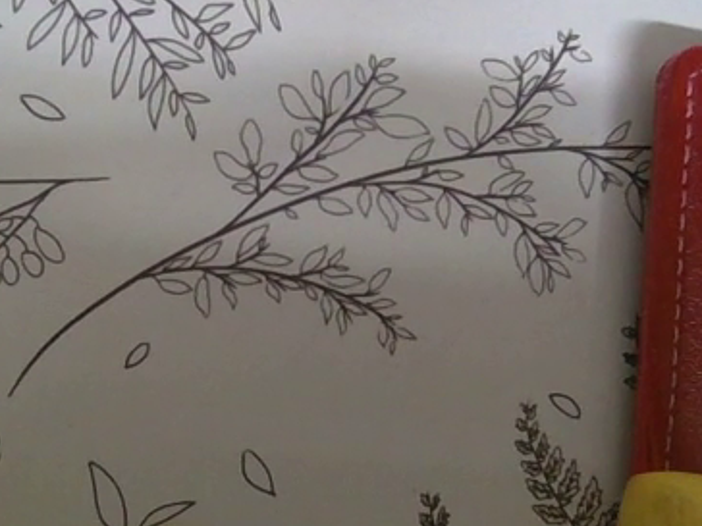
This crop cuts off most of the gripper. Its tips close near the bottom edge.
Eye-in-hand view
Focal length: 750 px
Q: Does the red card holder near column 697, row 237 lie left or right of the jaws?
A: Hmm, right.
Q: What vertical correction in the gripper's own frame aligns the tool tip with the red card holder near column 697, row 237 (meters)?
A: Shift 0.028 m up.
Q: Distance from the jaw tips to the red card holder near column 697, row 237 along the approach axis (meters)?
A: Close to 0.018 m.
